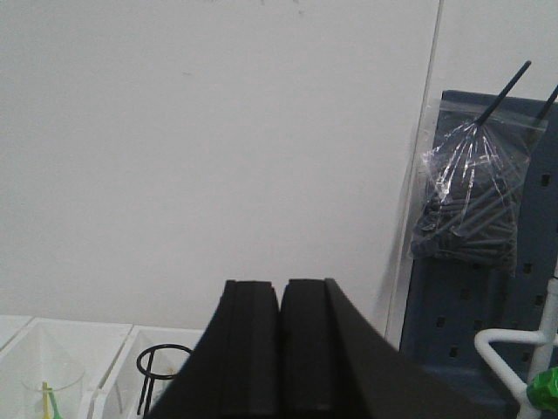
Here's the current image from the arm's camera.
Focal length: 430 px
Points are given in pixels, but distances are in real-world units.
**Question:** Measure how far pixel [404, 49] and pixel [406, 187] are from each other.
**Answer:** About 0.232 m.

**Question:** Please report the distance between the lens and pixel [44, 65].
**Answer:** 0.683 m or so.

**Question:** Please tell me the depth of pixel [399, 206] as seen from the camera.
**Answer:** It's 0.765 m away.

